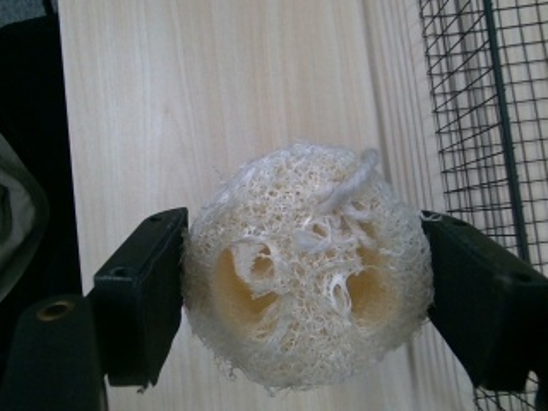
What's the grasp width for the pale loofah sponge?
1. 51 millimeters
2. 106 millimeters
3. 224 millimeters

1. 51 millimeters

